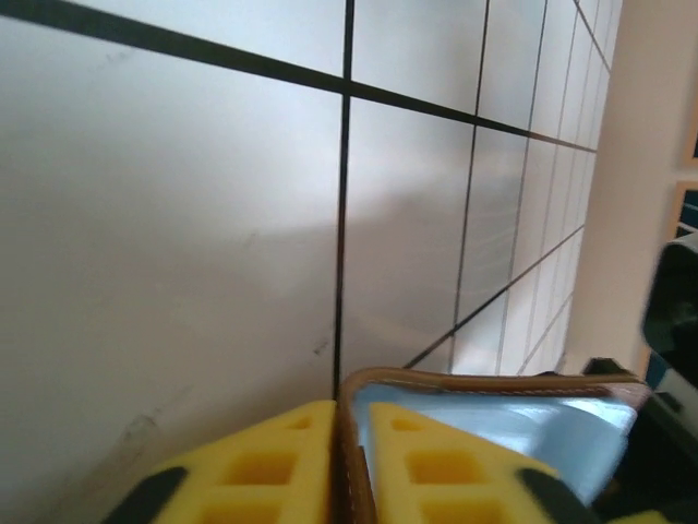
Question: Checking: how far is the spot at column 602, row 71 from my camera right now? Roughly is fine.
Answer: 502 mm or so.

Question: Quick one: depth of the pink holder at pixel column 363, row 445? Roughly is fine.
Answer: No pink holder in view, so I can't say.

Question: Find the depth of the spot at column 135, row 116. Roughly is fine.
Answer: The spot at column 135, row 116 sits about 69 mm away.

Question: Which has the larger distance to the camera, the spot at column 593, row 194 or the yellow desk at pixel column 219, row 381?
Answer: I don't see a yellow desk.

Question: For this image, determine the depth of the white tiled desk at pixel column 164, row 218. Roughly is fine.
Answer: Maybe 76 mm.

